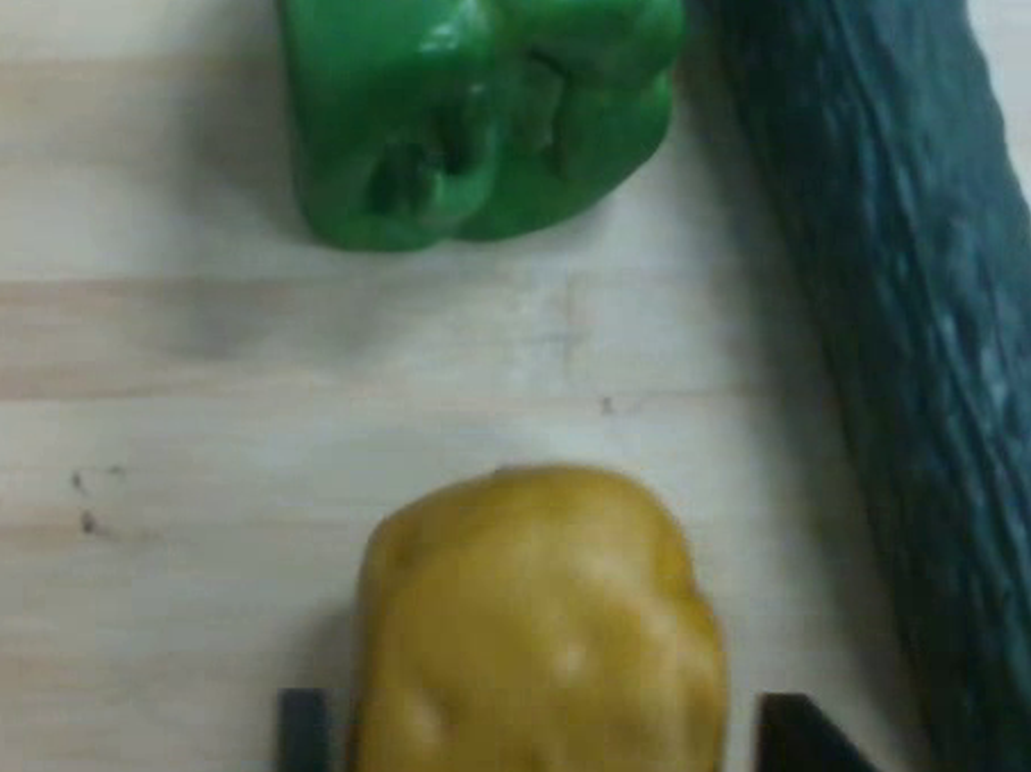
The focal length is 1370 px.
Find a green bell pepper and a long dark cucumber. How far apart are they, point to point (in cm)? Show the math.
Green bell pepper: at (475, 89), depth: about 19.7 cm
Long dark cucumber: at (916, 303), depth: about 20.3 cm
Offset across the image: about 7.1 cm
Depth offset = 20.3 - 19.7 = 0.6 cm
Total distance = sqrt(offset across the image^2 + depth offset^2) = sqrt(7.1^2 + 0.6^2) = 7.1 cm
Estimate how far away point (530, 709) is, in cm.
16.6
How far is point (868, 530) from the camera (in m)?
0.229
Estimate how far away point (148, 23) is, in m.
0.269
